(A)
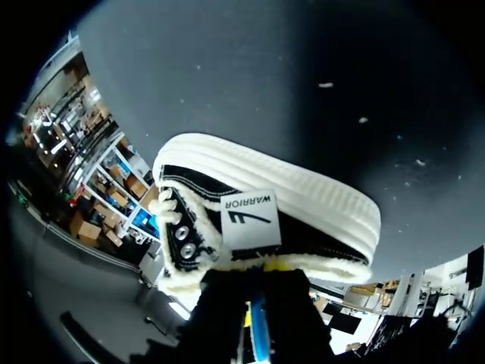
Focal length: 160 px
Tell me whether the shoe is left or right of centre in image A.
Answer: Right
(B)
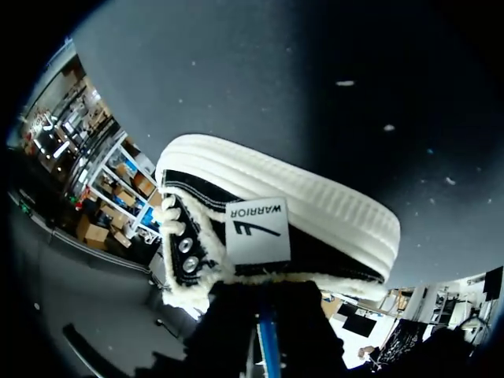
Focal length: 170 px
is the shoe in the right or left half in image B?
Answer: Right
